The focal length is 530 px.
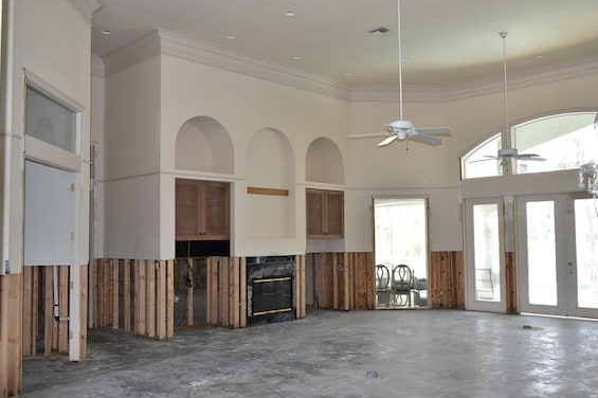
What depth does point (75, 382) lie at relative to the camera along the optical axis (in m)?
5.81

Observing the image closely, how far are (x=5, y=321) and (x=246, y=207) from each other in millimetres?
4893

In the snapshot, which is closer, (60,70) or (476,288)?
(60,70)

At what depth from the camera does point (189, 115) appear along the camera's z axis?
872 centimetres

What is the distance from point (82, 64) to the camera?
6.85 metres

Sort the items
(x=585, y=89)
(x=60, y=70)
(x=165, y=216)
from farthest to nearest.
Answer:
(x=585, y=89) > (x=165, y=216) > (x=60, y=70)

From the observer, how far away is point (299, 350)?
7.32 metres

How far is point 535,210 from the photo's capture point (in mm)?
10478

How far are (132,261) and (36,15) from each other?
14.3 ft

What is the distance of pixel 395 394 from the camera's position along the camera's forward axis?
17.3ft

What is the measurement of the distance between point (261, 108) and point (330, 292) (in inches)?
169

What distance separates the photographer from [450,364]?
21.2ft

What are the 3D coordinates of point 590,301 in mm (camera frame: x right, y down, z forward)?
(5370, 1884, 9716)

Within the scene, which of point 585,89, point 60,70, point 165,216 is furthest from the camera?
point 585,89

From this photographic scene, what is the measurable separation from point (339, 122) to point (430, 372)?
6.39 meters

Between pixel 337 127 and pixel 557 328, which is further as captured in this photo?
pixel 337 127

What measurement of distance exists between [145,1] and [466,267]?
317 inches

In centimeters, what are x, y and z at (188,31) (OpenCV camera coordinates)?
(-173, -263, 839)

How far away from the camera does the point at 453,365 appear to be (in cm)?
640

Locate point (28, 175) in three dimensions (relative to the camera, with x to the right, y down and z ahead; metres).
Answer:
(-3.30, -0.29, 6.51)

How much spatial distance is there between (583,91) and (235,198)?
22.2ft

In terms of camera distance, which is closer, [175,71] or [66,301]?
[66,301]

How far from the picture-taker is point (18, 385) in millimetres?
5302
